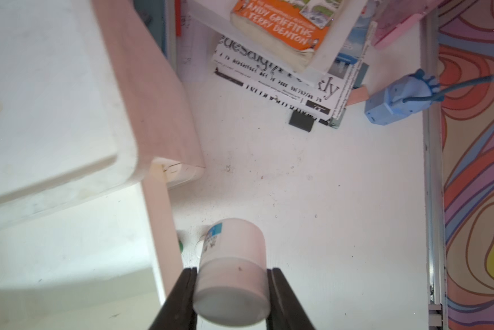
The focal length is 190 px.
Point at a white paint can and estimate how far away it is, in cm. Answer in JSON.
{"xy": [231, 301], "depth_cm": 7.2}
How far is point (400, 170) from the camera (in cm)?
37.3
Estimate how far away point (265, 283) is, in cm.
8.0
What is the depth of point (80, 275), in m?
0.226
